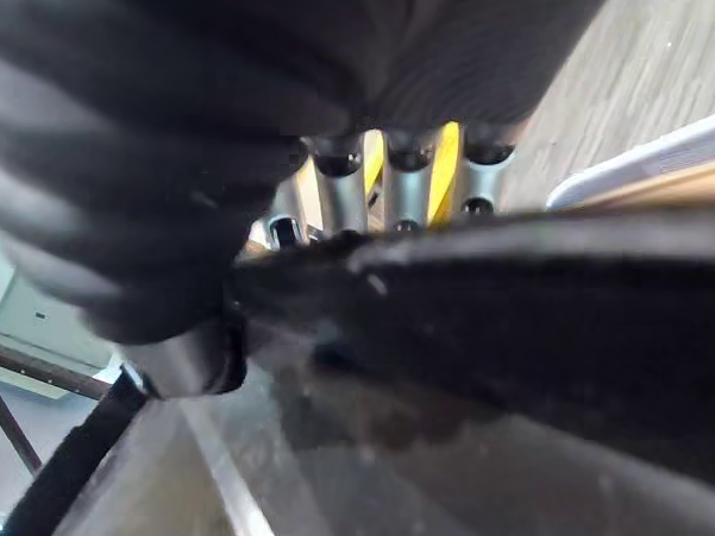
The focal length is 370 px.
i need the depth for the point at [516, 330]
(in metres) A rough figure will do.
Answer: 0.08 metres
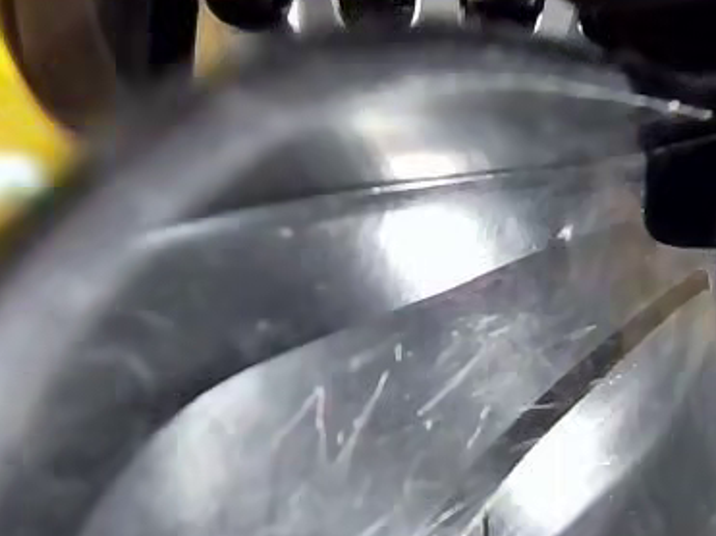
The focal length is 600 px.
i need the depth for the point at [247, 274]
(in metres) A rough figure will do.
Answer: 0.08 metres
